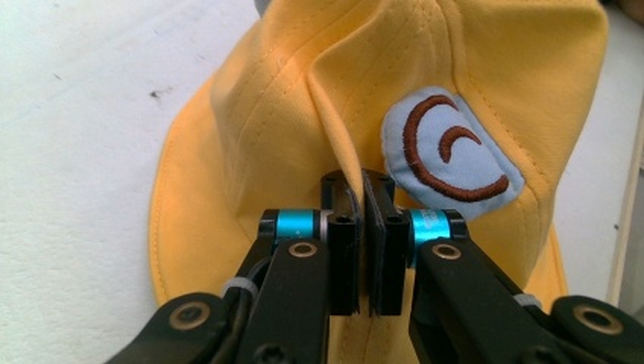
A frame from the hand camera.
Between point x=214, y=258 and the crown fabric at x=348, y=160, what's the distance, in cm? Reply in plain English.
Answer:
The real-world distance between point x=214, y=258 and the crown fabric at x=348, y=160 is approximately 8.5 cm.
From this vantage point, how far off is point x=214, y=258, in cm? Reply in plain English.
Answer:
Point x=214, y=258 has a depth from the camera of 14.6 cm.
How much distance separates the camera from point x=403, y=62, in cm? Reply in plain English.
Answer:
The image puts point x=403, y=62 at a depth of 10.7 cm.
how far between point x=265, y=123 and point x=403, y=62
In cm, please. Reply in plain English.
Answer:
Taking depth into account, point x=265, y=123 and point x=403, y=62 are 4.9 cm apart.
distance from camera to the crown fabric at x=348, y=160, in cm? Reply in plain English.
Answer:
The image puts the crown fabric at x=348, y=160 at a depth of 9.5 cm.
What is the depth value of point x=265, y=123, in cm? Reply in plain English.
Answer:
The camera is separated from point x=265, y=123 by 10.4 cm.
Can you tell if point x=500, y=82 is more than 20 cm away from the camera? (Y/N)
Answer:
N
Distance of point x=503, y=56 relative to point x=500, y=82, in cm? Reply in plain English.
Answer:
Point x=503, y=56 lies at a distance from point x=500, y=82 of about 0.9 cm.
